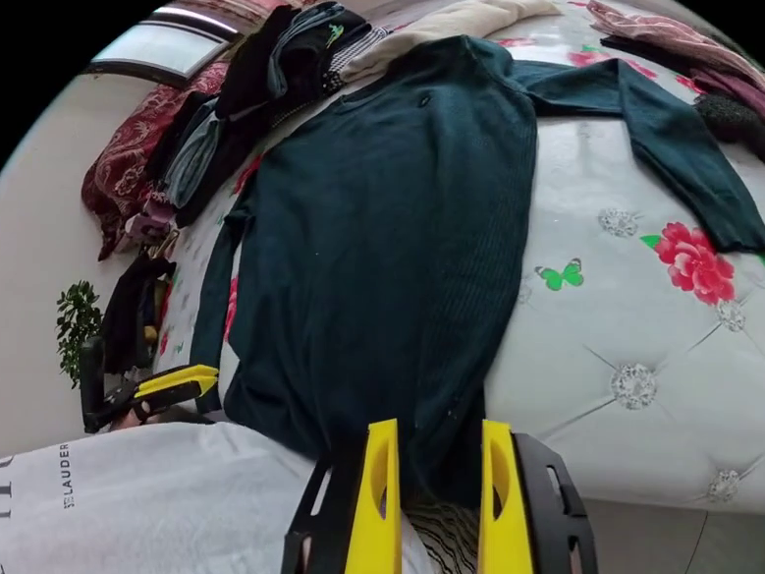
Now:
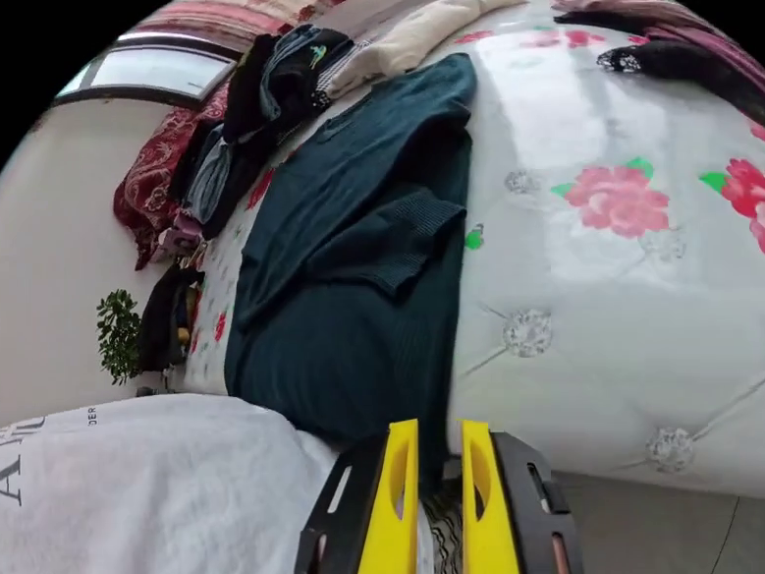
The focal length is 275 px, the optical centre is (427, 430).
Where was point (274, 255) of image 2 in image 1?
[285, 247]
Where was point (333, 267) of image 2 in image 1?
[384, 273]
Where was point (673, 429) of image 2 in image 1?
[728, 471]
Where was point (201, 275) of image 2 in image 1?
[172, 267]
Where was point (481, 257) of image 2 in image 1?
[583, 297]
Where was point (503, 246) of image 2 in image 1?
[604, 290]
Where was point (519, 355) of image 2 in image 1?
[626, 406]
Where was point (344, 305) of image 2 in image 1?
[406, 321]
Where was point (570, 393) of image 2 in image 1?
[663, 443]
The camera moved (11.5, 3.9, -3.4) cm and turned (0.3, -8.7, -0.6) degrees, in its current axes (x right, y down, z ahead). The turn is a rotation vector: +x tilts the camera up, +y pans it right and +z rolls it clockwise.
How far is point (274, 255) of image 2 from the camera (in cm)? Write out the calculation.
In image 1: (285, 247)
Lens distortion: too large to triangulate
Estimated depth ≈ 39.0 cm
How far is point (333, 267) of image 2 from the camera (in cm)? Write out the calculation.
In image 1: (384, 273)
Lens distortion: too large to triangulate
Estimated depth ≈ 30.1 cm
